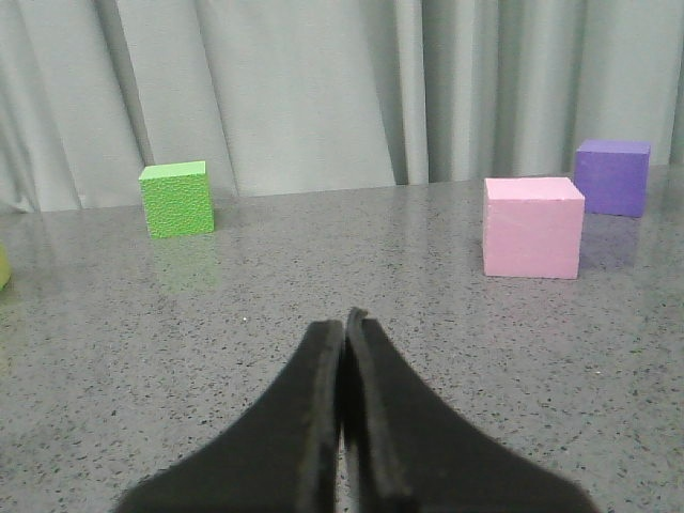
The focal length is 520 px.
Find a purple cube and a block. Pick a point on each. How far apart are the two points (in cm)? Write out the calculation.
Purple cube: pixel (611, 168), depth ≈ 48.5 cm
Block: pixel (532, 214), depth ≈ 36.4 cm
Offset across the image ≈ 12.5 cm
Depth offset = 48.5 − 36.4 = 12.1 cm
Straight-line distance = √(offset across the image² + depth offset²) = √(12.5² + 12.1²) = 17.4 cm
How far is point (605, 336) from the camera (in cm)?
30.1
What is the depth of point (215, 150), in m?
0.618
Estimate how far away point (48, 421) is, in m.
0.259
